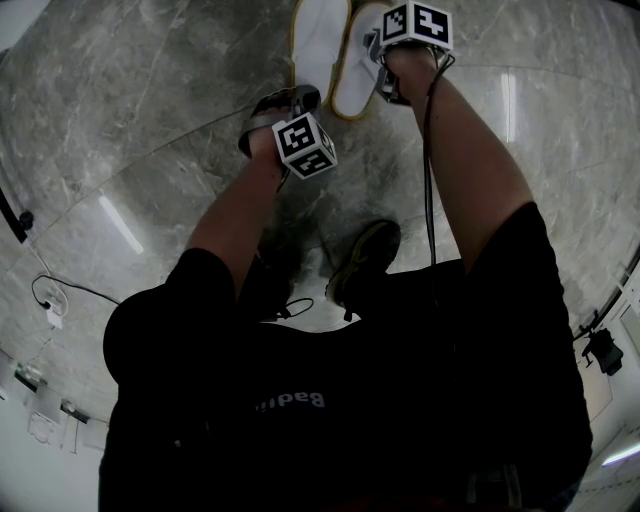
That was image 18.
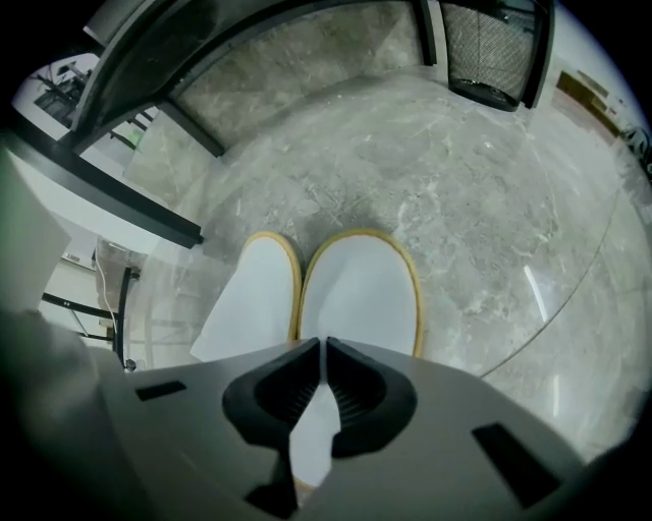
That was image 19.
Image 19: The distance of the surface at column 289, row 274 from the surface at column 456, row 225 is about 17.6 centimeters.
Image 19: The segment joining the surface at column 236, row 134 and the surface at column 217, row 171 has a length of 19.4 centimeters.
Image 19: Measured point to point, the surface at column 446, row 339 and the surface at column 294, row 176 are 28.3 centimeters apart.
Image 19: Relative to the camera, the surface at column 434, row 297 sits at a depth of 11.4 centimeters.
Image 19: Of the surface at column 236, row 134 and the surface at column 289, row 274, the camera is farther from the surface at column 236, row 134.
